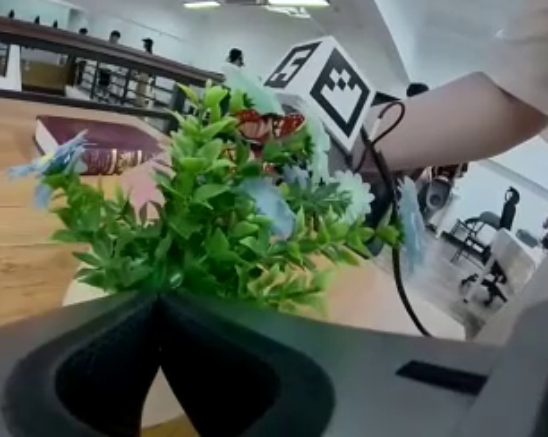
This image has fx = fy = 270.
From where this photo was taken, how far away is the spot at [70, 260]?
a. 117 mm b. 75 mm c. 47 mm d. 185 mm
d
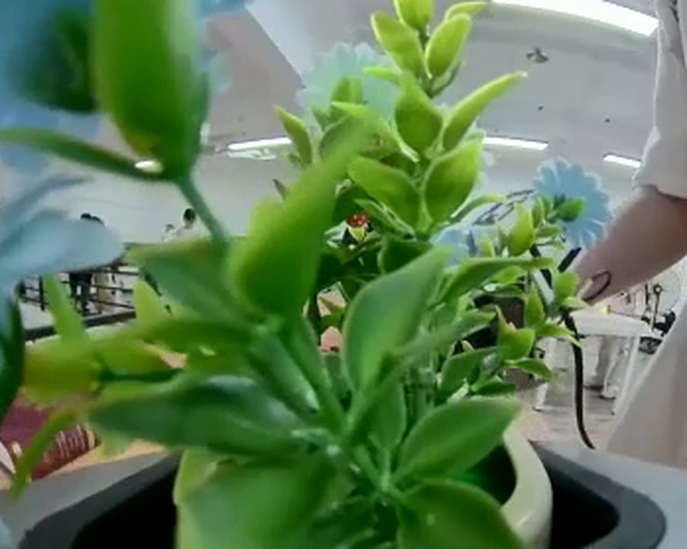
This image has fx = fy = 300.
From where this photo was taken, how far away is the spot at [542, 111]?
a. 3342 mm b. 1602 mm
a
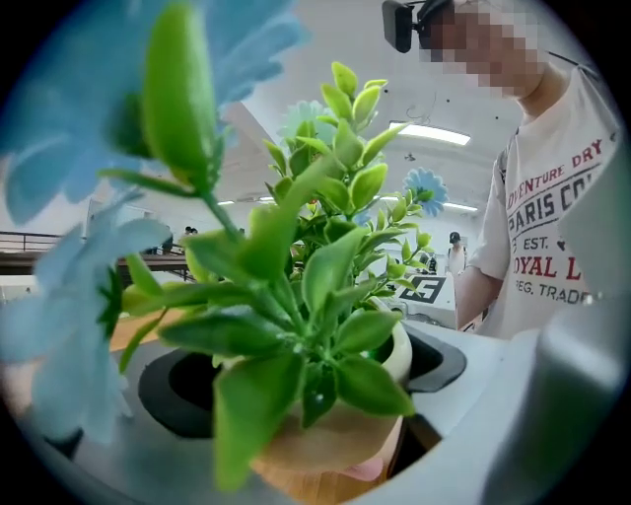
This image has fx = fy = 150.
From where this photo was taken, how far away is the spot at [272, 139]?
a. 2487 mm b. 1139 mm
b
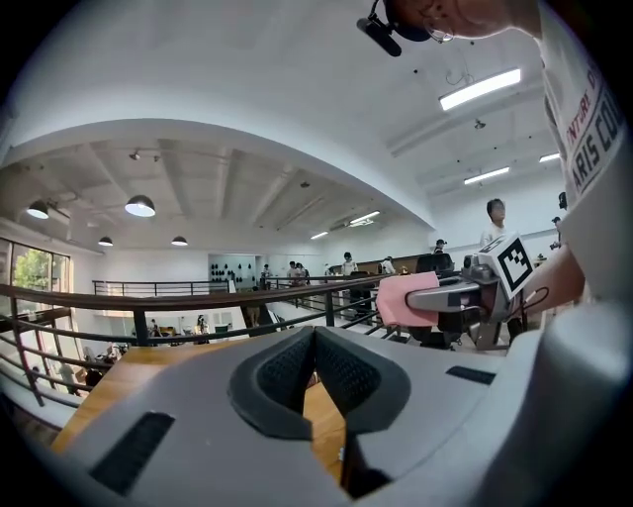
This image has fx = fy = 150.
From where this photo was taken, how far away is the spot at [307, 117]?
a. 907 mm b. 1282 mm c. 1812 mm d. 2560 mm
b
